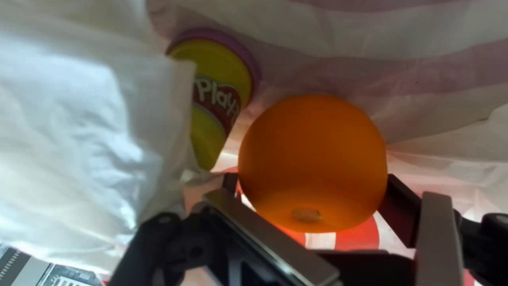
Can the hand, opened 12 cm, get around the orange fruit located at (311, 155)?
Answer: Yes
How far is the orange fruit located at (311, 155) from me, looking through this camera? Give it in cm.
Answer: 12.1
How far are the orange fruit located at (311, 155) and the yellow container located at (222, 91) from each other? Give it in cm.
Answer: 4.6
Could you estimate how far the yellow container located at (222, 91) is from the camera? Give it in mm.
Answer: 123
